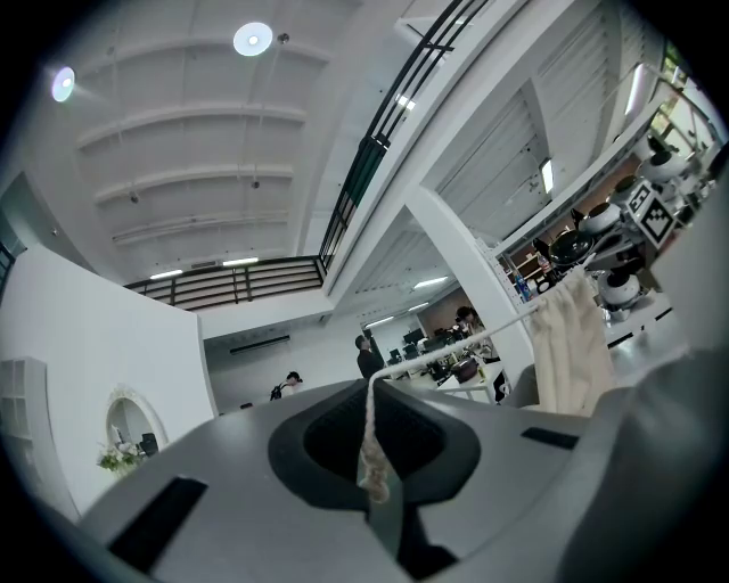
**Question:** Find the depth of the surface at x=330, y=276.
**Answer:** 2.77 meters

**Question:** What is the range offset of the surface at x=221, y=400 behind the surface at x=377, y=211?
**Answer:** 0.67 meters

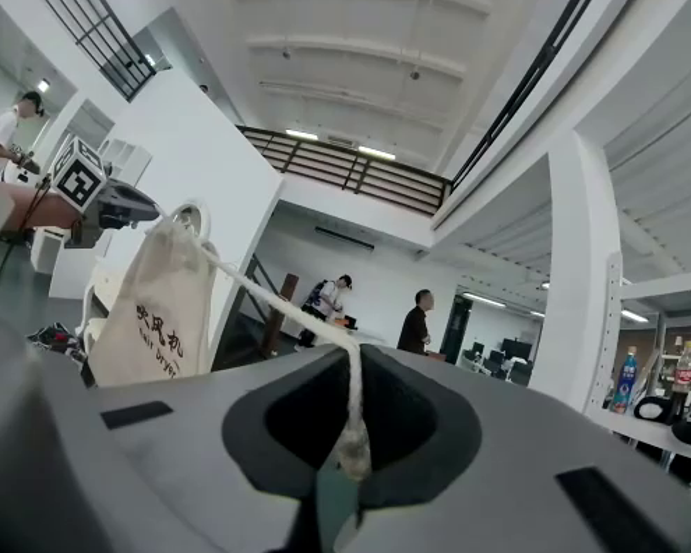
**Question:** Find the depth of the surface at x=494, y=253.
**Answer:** 2.87 meters

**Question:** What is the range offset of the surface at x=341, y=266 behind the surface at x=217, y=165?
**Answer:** 2.51 meters

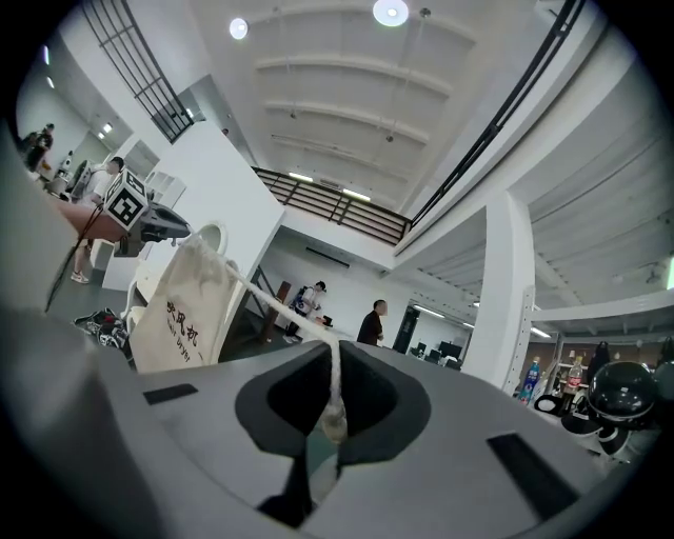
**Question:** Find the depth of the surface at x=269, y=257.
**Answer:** 4.28 meters

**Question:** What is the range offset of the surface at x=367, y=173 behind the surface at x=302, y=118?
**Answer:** 1.30 meters

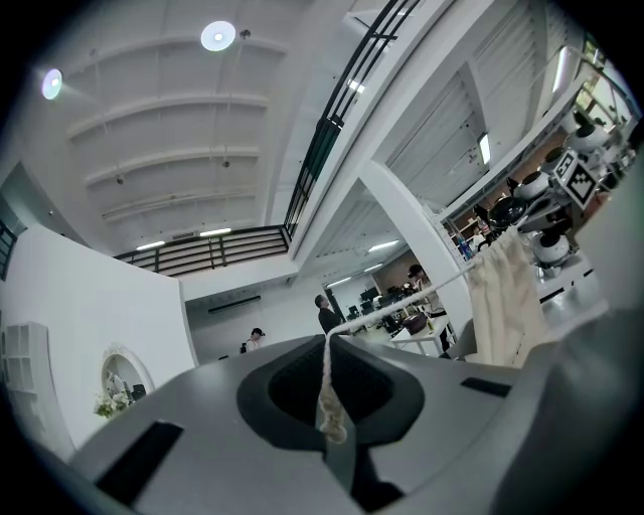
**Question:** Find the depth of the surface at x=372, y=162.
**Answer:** 1.23 meters

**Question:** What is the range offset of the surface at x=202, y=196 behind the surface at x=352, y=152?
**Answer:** 2.49 meters

